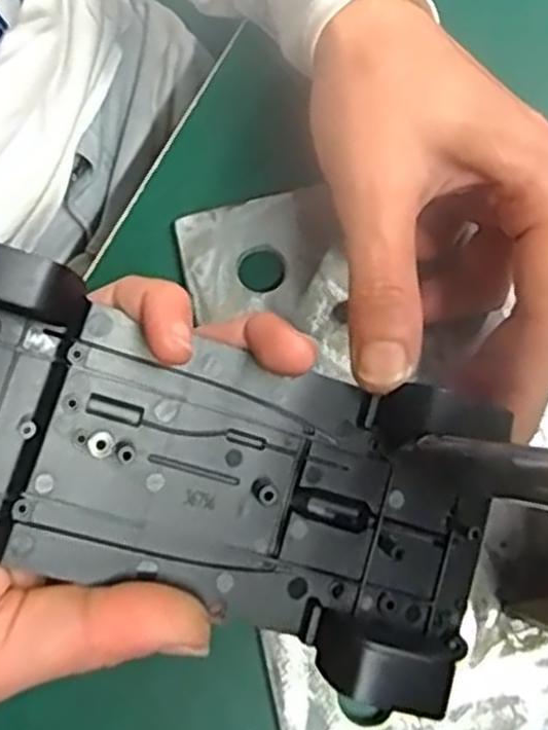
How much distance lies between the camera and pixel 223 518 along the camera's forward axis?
0.739 feet

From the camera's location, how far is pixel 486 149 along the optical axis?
0.22m

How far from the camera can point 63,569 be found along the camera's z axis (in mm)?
214

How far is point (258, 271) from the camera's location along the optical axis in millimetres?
293

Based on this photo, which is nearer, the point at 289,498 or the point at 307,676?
the point at 289,498

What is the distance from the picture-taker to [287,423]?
22.8 cm

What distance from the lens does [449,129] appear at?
22.4cm

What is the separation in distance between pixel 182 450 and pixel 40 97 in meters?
0.23

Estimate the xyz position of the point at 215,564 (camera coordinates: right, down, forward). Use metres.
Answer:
(-0.016, 0.051, 0.225)

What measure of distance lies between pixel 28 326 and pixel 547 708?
19.9cm

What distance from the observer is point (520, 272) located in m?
0.23

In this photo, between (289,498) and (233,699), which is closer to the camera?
(289,498)

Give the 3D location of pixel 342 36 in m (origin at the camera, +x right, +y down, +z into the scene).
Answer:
(0.022, -0.103, 0.233)

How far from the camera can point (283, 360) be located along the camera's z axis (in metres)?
0.21

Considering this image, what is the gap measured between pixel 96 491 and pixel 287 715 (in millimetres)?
105

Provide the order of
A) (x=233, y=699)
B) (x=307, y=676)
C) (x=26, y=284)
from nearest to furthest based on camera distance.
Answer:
(x=26, y=284), (x=307, y=676), (x=233, y=699)

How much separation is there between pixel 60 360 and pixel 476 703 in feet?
0.56

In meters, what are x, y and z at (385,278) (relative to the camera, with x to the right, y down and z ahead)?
(0.031, -0.025, 0.223)

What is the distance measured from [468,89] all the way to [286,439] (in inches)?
4.58

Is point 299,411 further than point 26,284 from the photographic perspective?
Yes

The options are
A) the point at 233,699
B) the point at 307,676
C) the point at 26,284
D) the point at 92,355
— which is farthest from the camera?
the point at 233,699

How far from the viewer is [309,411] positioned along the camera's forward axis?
0.23m

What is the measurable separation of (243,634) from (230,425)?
44.5 centimetres
